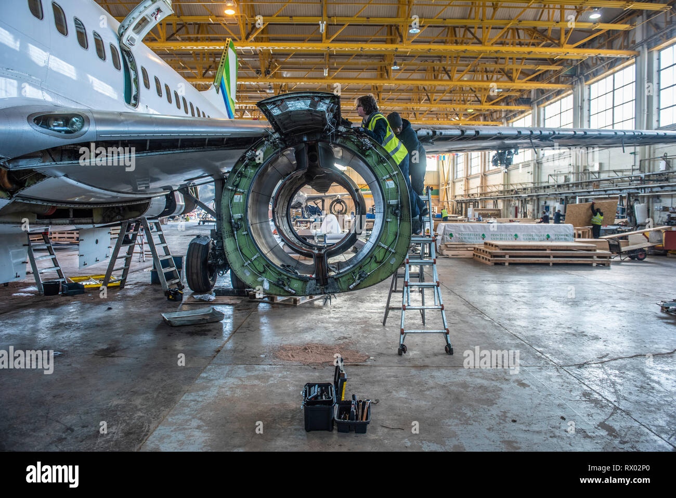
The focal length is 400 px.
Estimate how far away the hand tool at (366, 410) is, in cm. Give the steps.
Opposite edges: (366, 399), (364, 421)
Real span across the view ~ 15.1 cm
Apparent span = sqrt((366 - 364)**2 + (421 - 399)**2) = 22 px
Distance = focal length * real span / apparent span = 400 * 15.1 / 22 = 274.5 cm
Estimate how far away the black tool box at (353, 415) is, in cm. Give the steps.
Opposite edges: (334, 415), (370, 415)
Real span across the view ~ 23.4 cm
Apparent span = 370 - 334 = 36 px
Distance = focal length * real span / apparent span = 400 * 23.4 / 36 = 260.0 cm
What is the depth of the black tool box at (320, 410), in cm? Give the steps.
Opposite edges: (318, 383), (318, 430)
Real span across the view ~ 31.3 cm
Apparent span = 430 - 383 = 47 px
Distance = focal length * real span / apparent span = 400 * 31.3 / 47 = 266.4 cm
